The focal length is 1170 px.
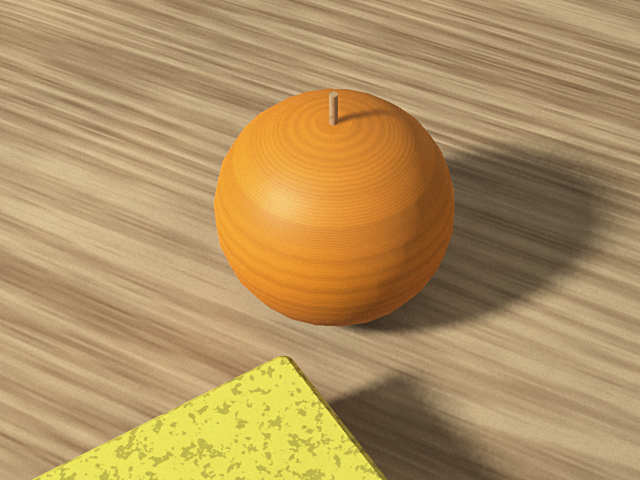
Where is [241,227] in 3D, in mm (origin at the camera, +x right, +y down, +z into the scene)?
(-22, -4, 330)

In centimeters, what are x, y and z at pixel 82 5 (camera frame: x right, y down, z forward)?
(-10.0, -9.8, 48.8)

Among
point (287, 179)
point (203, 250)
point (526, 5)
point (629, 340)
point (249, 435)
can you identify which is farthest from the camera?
point (526, 5)

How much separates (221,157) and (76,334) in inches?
3.60

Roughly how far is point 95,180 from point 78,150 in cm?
1.8

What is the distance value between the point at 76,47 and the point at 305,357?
18.4 centimetres

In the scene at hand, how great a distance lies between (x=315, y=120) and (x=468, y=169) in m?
0.100

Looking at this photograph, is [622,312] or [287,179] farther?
[622,312]

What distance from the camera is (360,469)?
29.1cm

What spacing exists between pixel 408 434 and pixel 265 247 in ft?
0.224

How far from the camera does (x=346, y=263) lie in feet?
1.055

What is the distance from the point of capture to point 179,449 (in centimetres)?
29.6

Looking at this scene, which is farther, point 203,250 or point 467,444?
point 203,250

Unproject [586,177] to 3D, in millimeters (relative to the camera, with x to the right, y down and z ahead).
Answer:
(94, -22, 410)

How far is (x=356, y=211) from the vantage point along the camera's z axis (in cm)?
31.9

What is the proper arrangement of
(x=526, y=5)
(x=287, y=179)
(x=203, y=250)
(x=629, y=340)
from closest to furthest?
(x=287, y=179) < (x=629, y=340) < (x=203, y=250) < (x=526, y=5)

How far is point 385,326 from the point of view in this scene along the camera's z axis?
0.364 metres

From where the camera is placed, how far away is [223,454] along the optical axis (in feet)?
0.966

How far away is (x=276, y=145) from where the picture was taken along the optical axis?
0.328 m

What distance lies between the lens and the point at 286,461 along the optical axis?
293 millimetres

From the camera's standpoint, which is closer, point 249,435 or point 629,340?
point 249,435

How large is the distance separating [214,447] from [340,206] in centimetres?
7.3

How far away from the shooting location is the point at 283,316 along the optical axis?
36.8 cm
